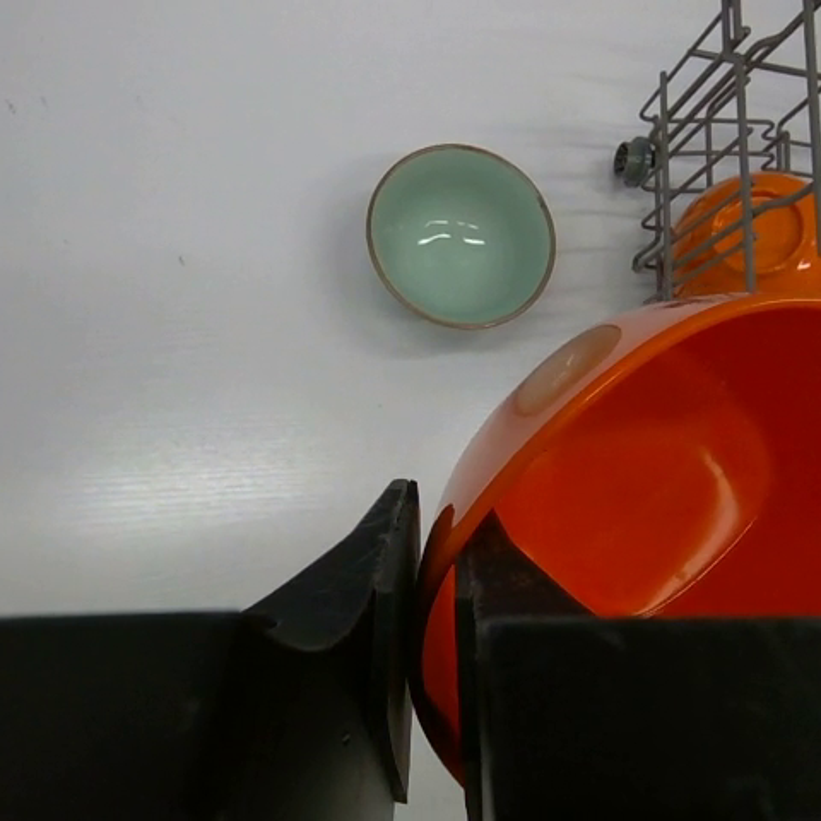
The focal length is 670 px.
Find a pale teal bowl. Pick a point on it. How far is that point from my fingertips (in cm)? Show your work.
Where the fingertips would meet: pixel (443, 492), depth ≈ 14.9 cm
Pale teal bowl: pixel (459, 235), depth ≈ 44.6 cm
Forward = object depth - fingertip depth = 44.6 - 14.9 = 29.7 cm
Right of the fingertips ≈ -0.1 cm
Down from the fingertips ≈ -13.9 cm
Distance = √(forward² + right² + down²) = √(29.7² + (-0.1)² + (-13.9)²) = 32.8 cm
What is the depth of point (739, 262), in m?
0.396
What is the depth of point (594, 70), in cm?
51.5
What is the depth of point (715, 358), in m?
0.165
